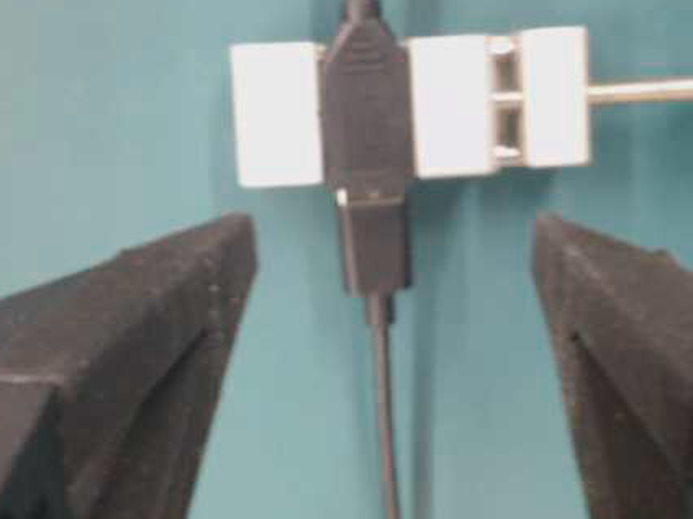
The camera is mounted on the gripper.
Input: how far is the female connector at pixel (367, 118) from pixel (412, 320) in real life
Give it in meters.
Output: 0.050 m.
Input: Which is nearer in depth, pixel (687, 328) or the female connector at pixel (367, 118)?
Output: Pixel (687, 328).
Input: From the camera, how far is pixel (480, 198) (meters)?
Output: 0.209 m.
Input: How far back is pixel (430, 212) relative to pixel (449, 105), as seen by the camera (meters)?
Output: 0.031 m.
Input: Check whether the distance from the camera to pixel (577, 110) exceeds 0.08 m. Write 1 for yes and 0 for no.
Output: 1
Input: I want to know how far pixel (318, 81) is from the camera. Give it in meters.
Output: 0.178 m.
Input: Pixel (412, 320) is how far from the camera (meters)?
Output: 0.212 m.
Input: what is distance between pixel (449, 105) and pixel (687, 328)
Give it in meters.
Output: 0.089 m.
